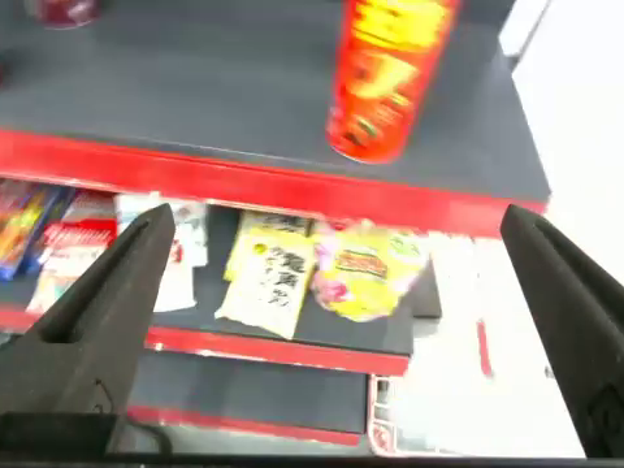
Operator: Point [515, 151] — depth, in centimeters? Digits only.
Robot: 39.6
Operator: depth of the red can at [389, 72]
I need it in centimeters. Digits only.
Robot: 29.6
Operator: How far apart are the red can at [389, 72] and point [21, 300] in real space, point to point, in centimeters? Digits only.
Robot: 69.5
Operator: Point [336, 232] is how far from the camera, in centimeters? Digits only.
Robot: 63.2
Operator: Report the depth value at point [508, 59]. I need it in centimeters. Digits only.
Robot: 49.6
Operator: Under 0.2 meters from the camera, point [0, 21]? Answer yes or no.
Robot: no
